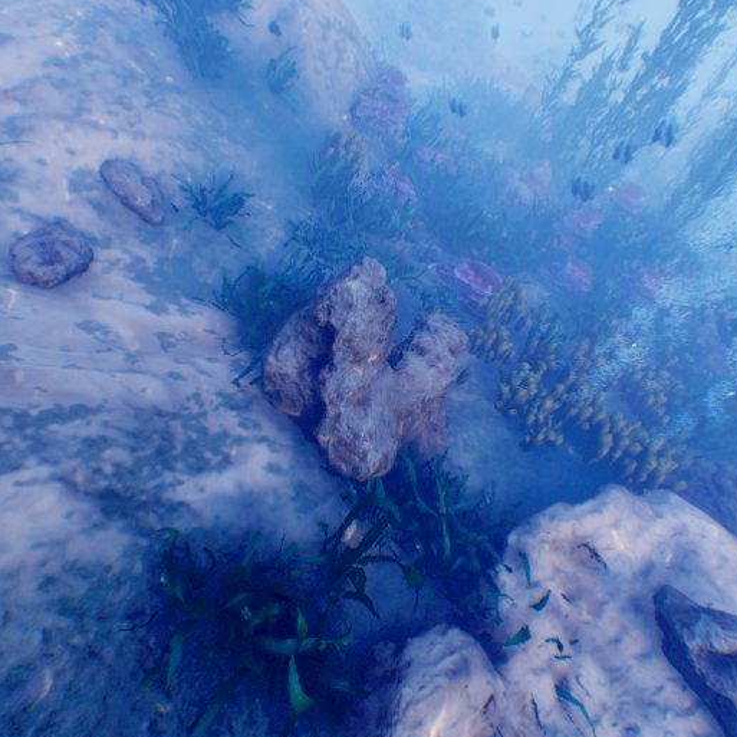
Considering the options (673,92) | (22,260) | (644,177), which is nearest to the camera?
(22,260)

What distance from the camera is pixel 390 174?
11.4 meters

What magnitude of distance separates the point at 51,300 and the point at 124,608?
4.30 metres

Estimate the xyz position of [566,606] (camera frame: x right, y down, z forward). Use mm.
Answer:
(2453, 2953, 5708)

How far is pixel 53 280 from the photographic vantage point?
618cm

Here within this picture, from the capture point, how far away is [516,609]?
17.4ft

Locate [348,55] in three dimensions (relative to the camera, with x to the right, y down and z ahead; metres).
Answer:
(-0.53, -8.12, 11.91)

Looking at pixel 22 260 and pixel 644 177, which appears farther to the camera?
pixel 644 177

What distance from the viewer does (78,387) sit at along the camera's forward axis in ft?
16.4

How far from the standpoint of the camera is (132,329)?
248 inches

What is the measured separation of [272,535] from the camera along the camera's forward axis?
4.93 metres

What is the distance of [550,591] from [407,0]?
93.5 feet

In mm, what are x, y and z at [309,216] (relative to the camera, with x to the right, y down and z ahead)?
(-1282, -3303, 9966)

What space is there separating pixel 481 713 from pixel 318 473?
2.99 meters

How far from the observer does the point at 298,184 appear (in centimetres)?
994

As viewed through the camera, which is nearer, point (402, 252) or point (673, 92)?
point (402, 252)

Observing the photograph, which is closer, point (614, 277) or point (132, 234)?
point (132, 234)

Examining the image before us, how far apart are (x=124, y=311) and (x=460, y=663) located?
19.9ft

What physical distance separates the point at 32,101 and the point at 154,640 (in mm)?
8446

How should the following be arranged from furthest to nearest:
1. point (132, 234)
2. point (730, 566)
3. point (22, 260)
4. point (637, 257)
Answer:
point (637, 257), point (132, 234), point (730, 566), point (22, 260)

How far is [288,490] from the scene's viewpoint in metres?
5.47

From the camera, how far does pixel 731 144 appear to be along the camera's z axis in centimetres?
1276

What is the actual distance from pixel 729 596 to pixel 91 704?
7.61 m
